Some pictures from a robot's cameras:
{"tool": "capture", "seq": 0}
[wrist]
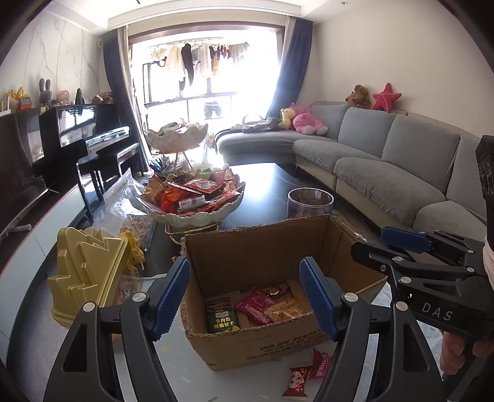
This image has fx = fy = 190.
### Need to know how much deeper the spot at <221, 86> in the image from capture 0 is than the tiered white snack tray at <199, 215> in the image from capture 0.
2.89m.

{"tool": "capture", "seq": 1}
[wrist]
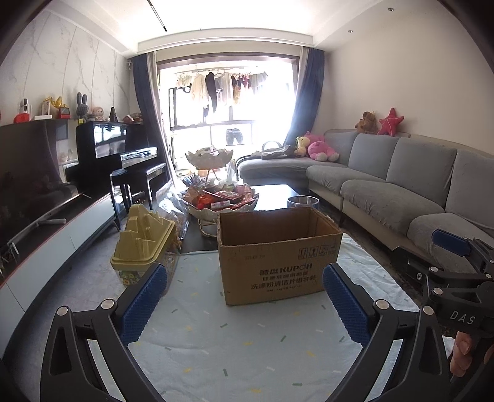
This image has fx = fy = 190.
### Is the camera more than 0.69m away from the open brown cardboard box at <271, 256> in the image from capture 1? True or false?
False.

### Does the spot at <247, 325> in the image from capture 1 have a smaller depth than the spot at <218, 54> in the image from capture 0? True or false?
True.

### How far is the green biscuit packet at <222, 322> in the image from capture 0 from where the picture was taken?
0.26m.

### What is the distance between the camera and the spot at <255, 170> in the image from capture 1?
2.05m.

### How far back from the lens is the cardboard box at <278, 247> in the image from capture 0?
0.29m.

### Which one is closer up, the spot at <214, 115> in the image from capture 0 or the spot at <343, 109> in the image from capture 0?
The spot at <343, 109> in the image from capture 0.

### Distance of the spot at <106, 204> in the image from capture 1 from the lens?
1.35m.

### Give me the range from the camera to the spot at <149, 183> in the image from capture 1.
1.99m.

